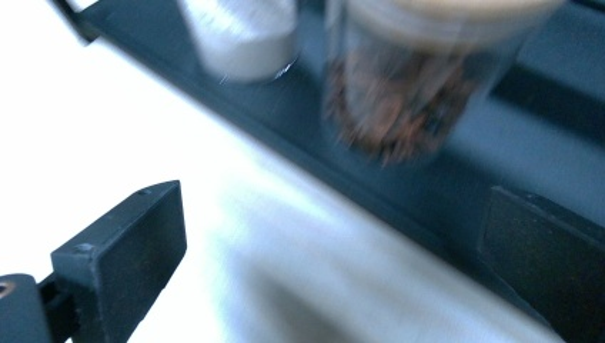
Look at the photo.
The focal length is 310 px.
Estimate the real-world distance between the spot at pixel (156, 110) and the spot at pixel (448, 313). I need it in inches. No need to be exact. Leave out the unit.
7
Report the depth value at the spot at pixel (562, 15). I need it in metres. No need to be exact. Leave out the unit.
0.18
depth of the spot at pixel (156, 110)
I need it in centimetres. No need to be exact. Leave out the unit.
17
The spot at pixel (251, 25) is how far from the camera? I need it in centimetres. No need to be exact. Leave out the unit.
14
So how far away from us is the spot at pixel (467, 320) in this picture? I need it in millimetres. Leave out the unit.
125
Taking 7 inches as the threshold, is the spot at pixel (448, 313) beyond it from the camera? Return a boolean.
false
